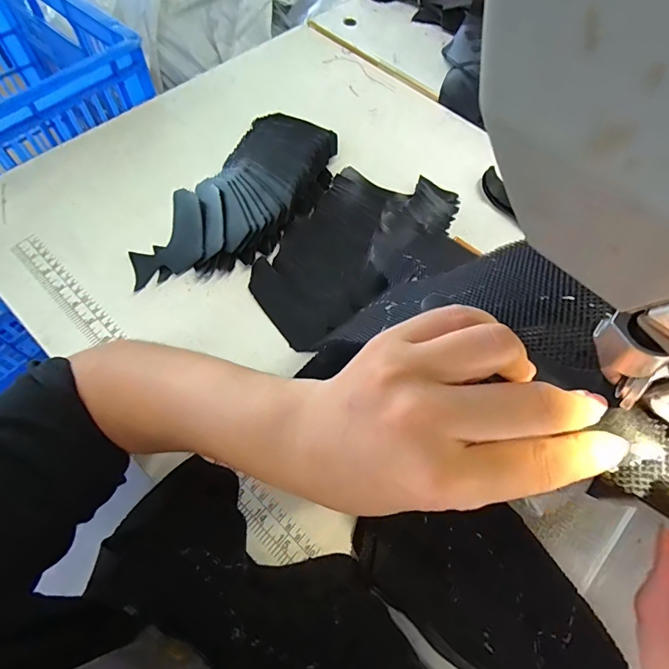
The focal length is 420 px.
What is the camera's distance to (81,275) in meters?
0.42

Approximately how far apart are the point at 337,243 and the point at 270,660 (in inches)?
13.02

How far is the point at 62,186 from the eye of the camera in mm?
458

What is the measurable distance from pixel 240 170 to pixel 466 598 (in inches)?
16.95

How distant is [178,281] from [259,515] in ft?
0.74

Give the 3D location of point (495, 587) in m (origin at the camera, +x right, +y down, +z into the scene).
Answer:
(0.109, 0.170, 0.292)

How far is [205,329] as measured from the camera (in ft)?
1.23

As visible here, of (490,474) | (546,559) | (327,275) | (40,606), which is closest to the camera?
(490,474)

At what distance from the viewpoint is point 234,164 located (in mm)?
458

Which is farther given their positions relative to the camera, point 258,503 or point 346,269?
point 346,269

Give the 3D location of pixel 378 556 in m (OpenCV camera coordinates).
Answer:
(0.031, 0.153, 0.300)

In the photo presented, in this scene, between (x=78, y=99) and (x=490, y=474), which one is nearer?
(x=490, y=474)

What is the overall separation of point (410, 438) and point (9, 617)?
19.9cm

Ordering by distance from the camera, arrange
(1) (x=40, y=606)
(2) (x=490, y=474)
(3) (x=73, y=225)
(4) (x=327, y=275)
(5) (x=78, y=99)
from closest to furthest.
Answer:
(2) (x=490, y=474), (1) (x=40, y=606), (4) (x=327, y=275), (3) (x=73, y=225), (5) (x=78, y=99)

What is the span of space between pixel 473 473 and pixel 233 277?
0.33 m

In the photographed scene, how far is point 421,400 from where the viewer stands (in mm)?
141

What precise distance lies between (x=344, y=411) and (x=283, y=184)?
33.0 cm

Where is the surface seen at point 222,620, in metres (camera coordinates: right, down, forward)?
(-0.072, 0.184, 0.282)

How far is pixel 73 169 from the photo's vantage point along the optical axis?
1.533 ft

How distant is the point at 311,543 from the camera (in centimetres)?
31.9

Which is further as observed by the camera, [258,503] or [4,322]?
[4,322]

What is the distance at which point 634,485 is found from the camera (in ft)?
0.53

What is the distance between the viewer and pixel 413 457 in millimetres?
137
